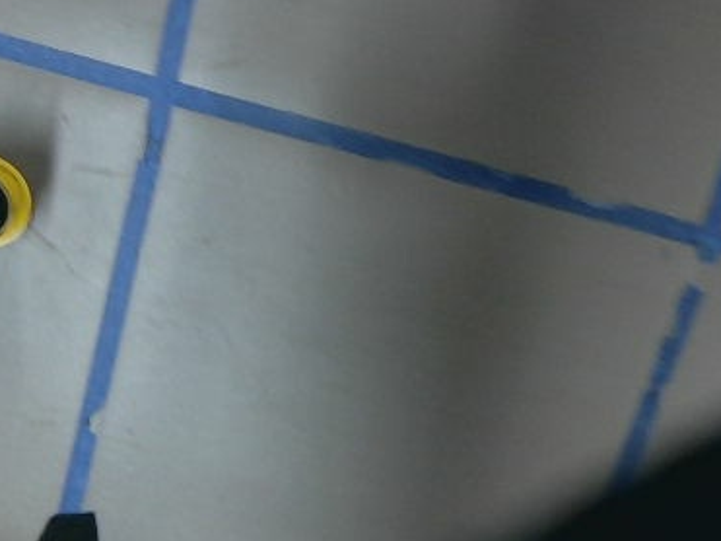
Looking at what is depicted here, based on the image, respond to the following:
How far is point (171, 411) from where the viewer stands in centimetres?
38.1

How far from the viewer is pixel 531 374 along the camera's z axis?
385mm

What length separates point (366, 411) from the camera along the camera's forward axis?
0.386 meters

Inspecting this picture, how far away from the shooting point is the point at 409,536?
406 millimetres

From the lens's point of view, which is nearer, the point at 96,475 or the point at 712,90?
the point at 712,90

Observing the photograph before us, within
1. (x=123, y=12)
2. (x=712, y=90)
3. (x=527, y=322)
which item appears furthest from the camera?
(x=527, y=322)

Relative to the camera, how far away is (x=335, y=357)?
0.377 m

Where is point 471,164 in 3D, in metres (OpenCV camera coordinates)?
(0.043, -0.042, 0.355)

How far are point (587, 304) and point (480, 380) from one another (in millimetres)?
54

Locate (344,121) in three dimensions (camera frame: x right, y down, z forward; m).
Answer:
(-0.006, -0.058, 0.346)

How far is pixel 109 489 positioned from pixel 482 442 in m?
0.161

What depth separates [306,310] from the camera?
1.214 ft

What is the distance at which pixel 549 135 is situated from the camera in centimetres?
35.3

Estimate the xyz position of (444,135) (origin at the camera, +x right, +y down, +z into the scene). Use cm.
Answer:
(3.2, -5.3, 35.0)

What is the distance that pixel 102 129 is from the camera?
34.1 cm

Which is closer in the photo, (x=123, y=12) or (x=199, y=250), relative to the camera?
(x=123, y=12)

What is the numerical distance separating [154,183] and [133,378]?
0.276 ft

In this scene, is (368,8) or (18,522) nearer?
(368,8)

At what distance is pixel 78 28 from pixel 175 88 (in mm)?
43

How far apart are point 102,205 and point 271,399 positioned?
0.352ft

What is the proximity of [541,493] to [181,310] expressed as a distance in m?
0.174

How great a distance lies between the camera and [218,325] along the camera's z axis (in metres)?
0.370

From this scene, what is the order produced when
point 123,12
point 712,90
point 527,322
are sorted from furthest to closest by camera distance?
point 527,322
point 712,90
point 123,12
